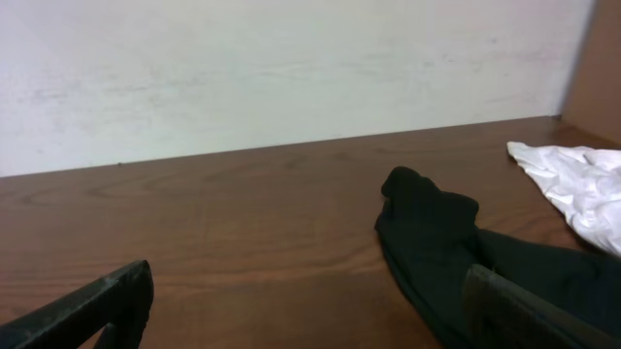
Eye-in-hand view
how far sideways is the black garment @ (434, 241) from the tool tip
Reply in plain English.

Roughly 12.3 cm right for the black garment.

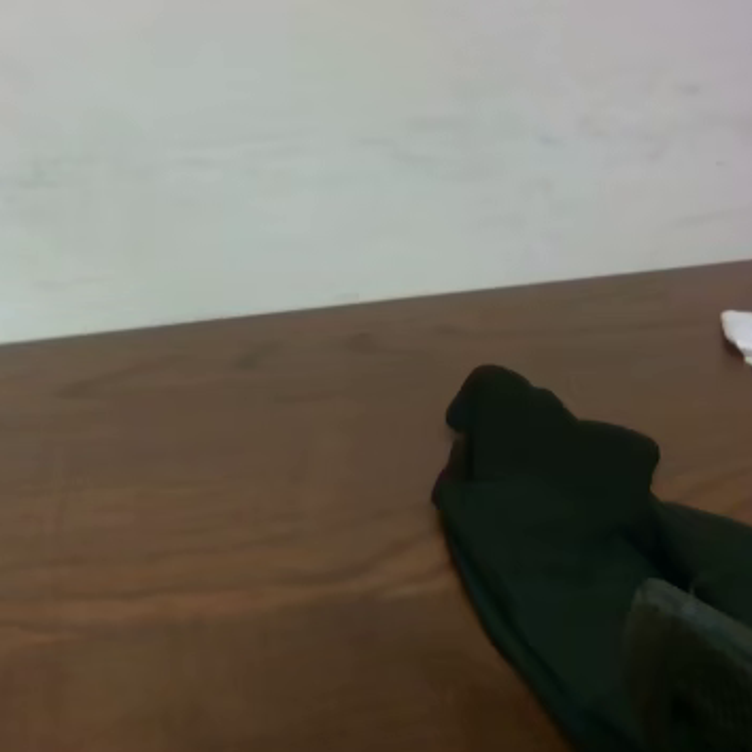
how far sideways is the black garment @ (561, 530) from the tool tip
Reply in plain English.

Roughly 12.3 cm right for the black garment.

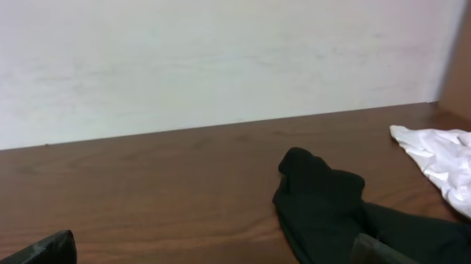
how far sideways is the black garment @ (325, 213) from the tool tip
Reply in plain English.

Roughly 12.3 cm right for the black garment.

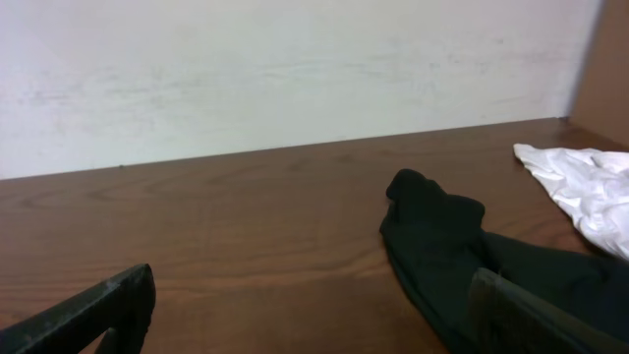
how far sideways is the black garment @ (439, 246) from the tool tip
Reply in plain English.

Roughly 12.3 cm right for the black garment.

